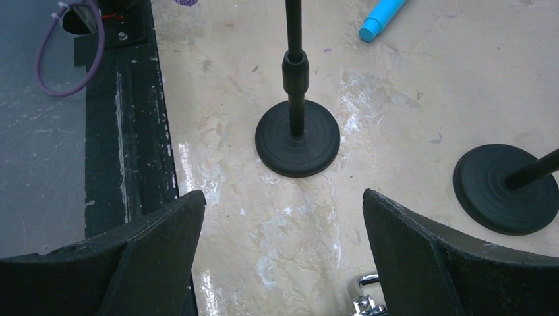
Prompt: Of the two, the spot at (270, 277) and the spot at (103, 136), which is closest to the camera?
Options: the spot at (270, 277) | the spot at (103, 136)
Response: the spot at (270, 277)

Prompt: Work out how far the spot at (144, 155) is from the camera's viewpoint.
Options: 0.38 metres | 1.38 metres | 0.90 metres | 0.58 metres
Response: 0.38 metres

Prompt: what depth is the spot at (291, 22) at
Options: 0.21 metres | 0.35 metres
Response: 0.21 metres

